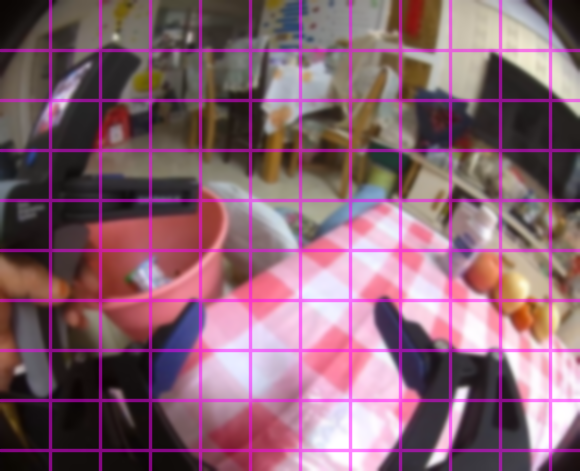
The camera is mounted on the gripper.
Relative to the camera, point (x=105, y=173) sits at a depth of 1.33 m.
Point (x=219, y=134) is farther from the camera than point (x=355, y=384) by 1.60 m.
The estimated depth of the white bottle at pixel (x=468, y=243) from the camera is 0.28 m.
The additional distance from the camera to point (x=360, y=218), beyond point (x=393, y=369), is 0.22 m.
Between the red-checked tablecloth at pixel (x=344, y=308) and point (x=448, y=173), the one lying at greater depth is point (x=448, y=173).
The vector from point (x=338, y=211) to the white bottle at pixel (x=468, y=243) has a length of 0.24 m.
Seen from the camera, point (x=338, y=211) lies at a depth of 0.39 m.
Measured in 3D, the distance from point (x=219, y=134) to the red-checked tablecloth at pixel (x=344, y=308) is 1.97 m.
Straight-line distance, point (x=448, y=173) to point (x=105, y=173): 2.52 m.
